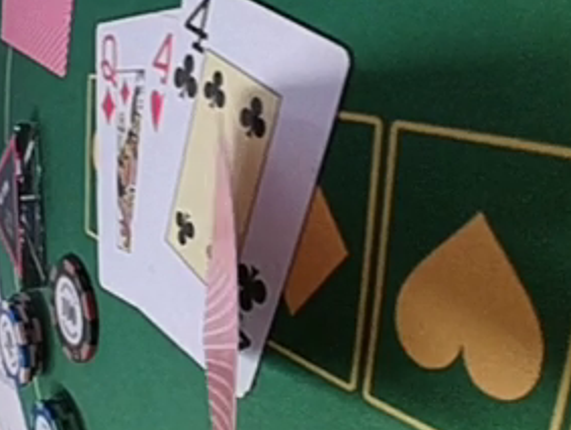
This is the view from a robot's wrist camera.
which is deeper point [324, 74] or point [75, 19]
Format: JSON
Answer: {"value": "point [75, 19]"}
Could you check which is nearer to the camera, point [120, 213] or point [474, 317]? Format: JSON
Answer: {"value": "point [474, 317]"}
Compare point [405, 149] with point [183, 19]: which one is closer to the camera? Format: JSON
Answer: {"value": "point [405, 149]"}
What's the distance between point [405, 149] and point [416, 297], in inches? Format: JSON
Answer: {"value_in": 1.0}
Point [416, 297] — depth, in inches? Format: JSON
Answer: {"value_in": 4.9}
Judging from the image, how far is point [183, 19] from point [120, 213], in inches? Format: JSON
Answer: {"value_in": 2.7}
